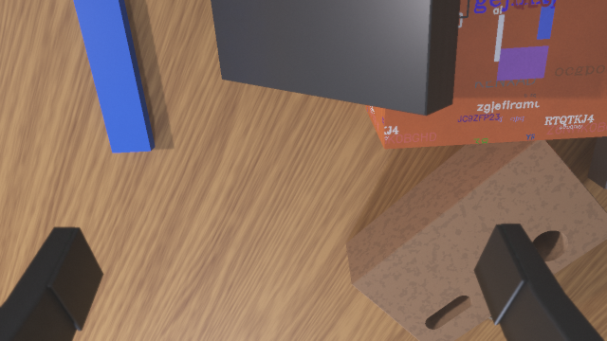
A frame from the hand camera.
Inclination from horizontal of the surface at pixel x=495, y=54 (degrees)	0
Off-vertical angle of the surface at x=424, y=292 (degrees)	90
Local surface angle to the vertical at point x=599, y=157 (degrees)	0
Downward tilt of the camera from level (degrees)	67
